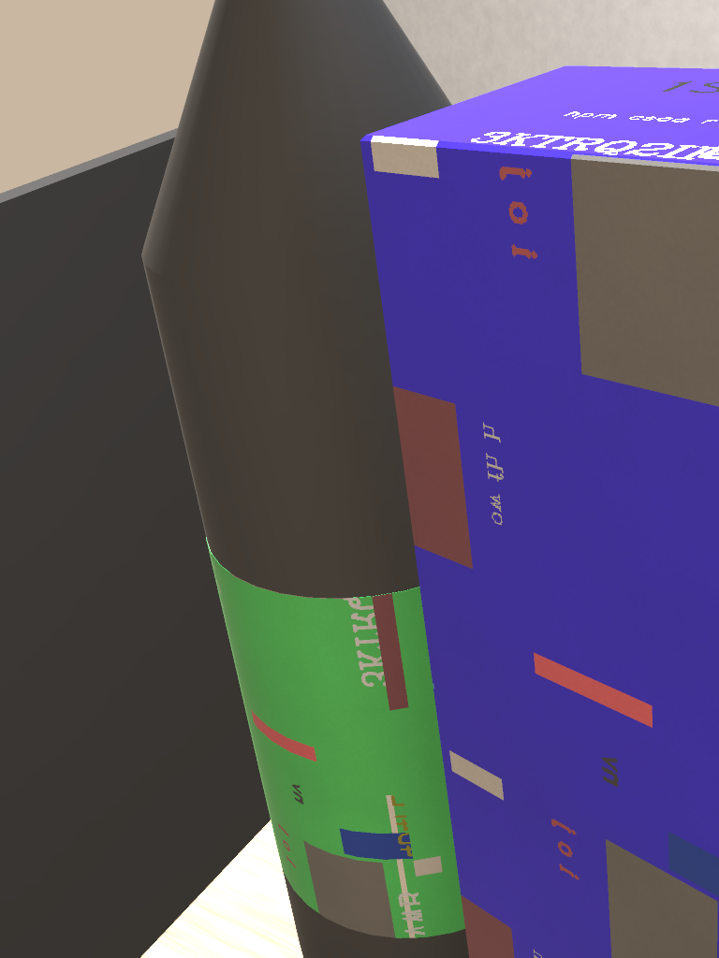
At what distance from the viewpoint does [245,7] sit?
0.795 ft

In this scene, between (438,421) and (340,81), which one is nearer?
(438,421)

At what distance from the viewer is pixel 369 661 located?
0.933 feet

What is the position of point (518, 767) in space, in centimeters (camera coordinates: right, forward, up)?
(3.3, 24.2, -5.9)

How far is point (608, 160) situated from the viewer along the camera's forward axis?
0.539 feet

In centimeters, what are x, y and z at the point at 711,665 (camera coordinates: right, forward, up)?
(5.7, 19.0, -3.0)

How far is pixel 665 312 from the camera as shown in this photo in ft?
0.551

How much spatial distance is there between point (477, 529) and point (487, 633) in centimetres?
2.4

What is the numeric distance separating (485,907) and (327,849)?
0.060 m

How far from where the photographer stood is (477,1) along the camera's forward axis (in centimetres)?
473.1

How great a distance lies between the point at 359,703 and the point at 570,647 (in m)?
0.089

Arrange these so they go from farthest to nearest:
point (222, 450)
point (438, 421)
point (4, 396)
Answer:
point (4, 396), point (222, 450), point (438, 421)

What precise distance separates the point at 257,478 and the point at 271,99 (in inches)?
3.23

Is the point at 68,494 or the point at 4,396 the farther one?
the point at 68,494

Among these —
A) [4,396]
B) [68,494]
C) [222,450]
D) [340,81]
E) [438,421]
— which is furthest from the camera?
[68,494]

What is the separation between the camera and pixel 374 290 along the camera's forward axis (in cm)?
24.2

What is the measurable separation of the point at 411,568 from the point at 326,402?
0.153 feet

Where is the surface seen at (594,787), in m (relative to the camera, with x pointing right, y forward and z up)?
(0.045, 0.226, -0.059)

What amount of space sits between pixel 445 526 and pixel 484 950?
4.78 inches

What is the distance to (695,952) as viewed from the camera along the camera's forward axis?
225mm

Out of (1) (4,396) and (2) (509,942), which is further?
(1) (4,396)

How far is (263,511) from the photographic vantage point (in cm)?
27.1

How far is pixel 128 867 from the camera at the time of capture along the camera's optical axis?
0.858 meters
